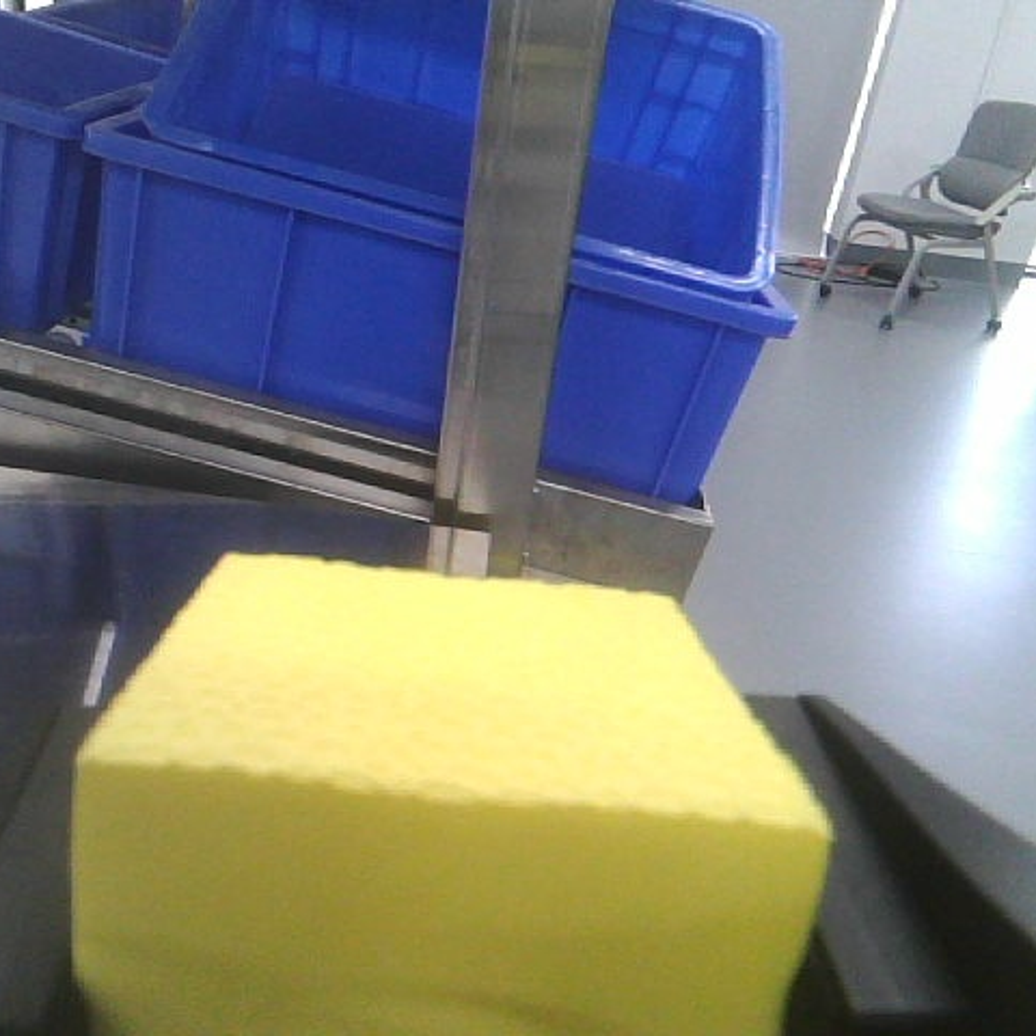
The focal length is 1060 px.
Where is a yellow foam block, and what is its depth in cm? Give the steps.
Location: (389, 803)
Endpoints: (76, 796), (808, 796)
Span in pixels = 808 - 76 = 732 px
Physical span ≈ 5.3 cm
Distance = focal length × physical span / span in pixels = 1060 × 5.3 / 732 = 7.7 cm
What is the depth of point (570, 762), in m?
0.079
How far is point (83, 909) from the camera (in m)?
0.080
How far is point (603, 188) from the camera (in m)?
0.968
